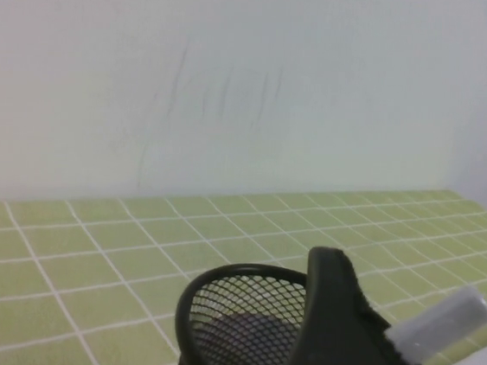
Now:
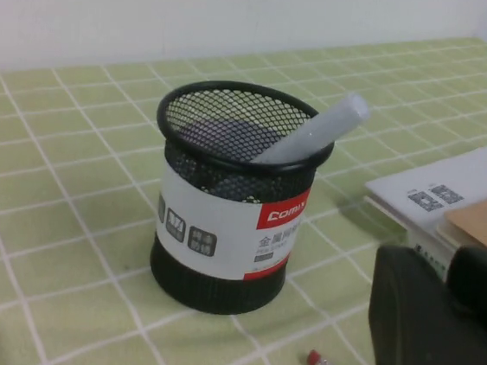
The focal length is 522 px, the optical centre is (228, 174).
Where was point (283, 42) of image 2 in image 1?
[268, 185]
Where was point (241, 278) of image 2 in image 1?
out of view
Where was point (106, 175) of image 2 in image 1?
[66, 363]
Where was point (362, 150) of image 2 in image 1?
hidden
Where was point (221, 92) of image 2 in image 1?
[251, 279]
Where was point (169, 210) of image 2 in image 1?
out of view
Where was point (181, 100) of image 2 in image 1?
[202, 294]
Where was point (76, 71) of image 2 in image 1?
[35, 206]
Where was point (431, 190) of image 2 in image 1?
out of view
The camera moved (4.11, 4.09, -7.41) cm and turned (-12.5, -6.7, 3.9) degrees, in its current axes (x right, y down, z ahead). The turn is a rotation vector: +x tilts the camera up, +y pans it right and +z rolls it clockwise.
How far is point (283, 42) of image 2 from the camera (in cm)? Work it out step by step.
In image 1: (268, 185)
Lens distortion: small
With the camera's turn undone = (268, 185) rotated by (12.5, 6.7, -3.9) degrees = (329, 64)
Shift in x = 329 - 283 = 46 px
Pixels from centre = 329 - 228 = 101 px
Depth = (focal length * move right - pixels from centre * move ahead) / shift = (522 * 4.11 - 101 * (-7.41)) / 46 = (2145.42 - (-748.41)) / 46 = 2893.83 / 46 = 62.9 cm
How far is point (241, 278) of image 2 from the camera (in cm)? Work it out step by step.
In image 1: out of view, so can't triangulate
Estimated depth ~ 27.8 cm
